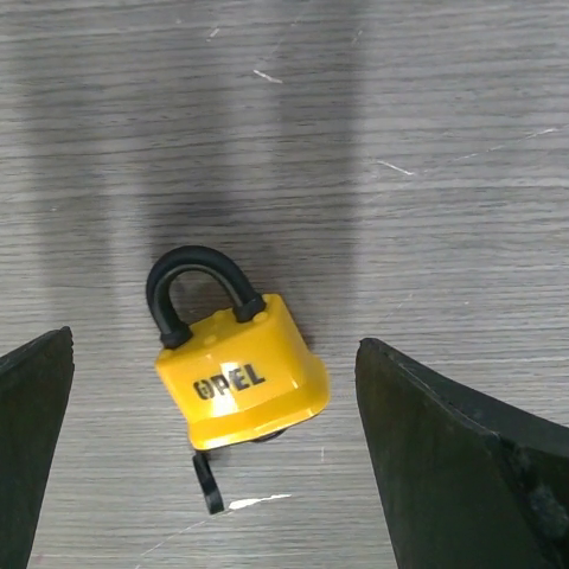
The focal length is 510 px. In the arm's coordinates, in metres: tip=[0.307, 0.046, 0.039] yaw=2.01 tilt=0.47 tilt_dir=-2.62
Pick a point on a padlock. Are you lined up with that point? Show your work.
Padlock: pixel (242, 372)
Where the gripper would land: (210, 325)
Gap right in the picture ≈ 0.011 m
Gap up in the picture ≈ -0.010 m
Picture right, in the arm's axes = (cos(yaw), sin(yaw)) = (cos(2.01), sin(2.01)) = (-0.425, 0.905)
Picture up, in the arm's axes = (-sin(yaw), cos(yaw)) = (-0.905, -0.425)
Move = gap right × picture right + gap up × picture up = 0.011 × (-0.425, 0.905) + (-0.010) × (-0.905, -0.425) = (0.004, 0.014) m
Target = tip + move = (0.307, 0.046) + (0.004, 0.014) = (0.311, 0.060) m
Length of the move = √(0.004² + 0.014²) = 0.015 m
Lined up (within 0.02 m)? 0.015 < 0.02, so yes
